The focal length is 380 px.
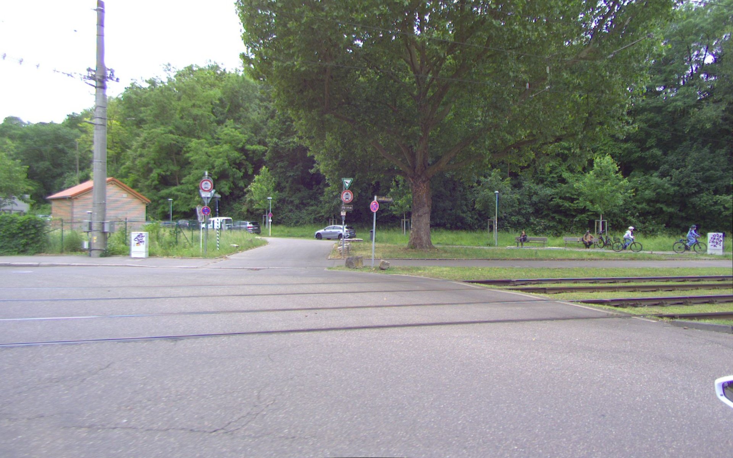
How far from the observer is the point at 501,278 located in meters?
11.9

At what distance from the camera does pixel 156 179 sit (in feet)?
188

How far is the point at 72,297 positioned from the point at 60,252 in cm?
1220

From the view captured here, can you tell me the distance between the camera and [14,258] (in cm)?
1447

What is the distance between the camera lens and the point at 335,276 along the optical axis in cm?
1089

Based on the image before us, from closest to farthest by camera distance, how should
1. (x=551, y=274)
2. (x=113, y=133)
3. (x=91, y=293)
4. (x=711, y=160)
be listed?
(x=91, y=293) → (x=551, y=274) → (x=711, y=160) → (x=113, y=133)

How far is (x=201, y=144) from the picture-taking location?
158ft

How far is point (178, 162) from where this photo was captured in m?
61.4

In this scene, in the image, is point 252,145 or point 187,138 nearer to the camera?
point 252,145

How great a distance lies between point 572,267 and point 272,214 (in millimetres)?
38213

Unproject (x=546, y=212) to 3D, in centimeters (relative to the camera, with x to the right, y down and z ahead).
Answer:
(1795, -183, 3809)

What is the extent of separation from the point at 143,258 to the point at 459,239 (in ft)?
70.9

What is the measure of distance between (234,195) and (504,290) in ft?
157

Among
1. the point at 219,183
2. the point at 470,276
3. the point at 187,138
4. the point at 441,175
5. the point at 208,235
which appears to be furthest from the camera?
the point at 187,138

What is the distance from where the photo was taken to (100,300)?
6.87m

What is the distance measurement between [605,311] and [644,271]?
822 centimetres

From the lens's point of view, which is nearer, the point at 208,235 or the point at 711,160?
the point at 208,235

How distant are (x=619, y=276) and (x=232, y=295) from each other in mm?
12567

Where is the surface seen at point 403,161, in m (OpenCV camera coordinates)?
(1.99, -3.90, 21.72)

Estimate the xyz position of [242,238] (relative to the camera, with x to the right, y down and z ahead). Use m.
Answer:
(-8.02, 0.42, 23.76)

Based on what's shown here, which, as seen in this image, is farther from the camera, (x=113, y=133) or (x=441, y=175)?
(x=113, y=133)

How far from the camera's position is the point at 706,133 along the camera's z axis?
1495 inches

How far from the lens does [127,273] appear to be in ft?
34.7
